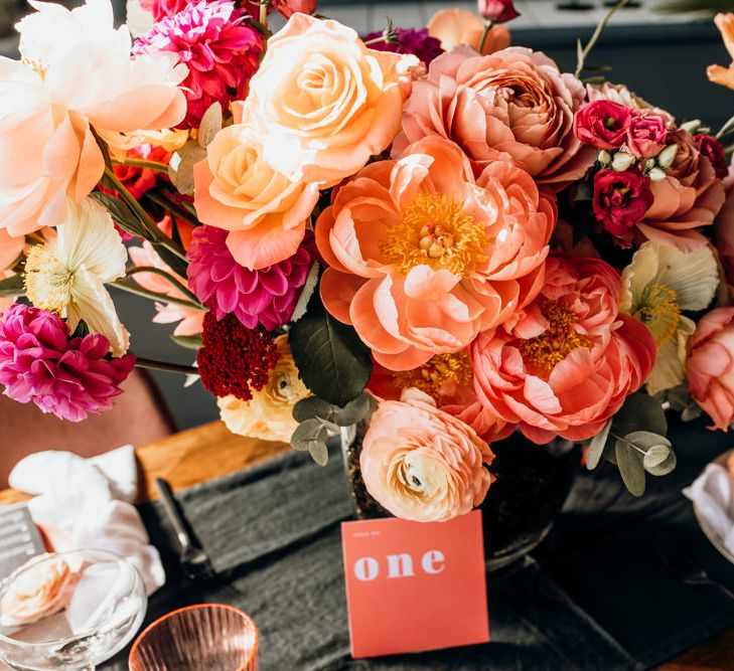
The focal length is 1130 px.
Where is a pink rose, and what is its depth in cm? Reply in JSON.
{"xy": [501, 112], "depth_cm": 64.5}
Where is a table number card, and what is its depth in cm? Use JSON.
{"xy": [415, 584], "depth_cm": 82.6}
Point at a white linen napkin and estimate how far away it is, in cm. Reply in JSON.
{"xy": [89, 506], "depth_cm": 95.9}
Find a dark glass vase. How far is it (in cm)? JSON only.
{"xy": [506, 496], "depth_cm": 82.0}
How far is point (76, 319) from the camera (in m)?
0.671
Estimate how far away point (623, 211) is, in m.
0.642
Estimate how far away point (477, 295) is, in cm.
66.0
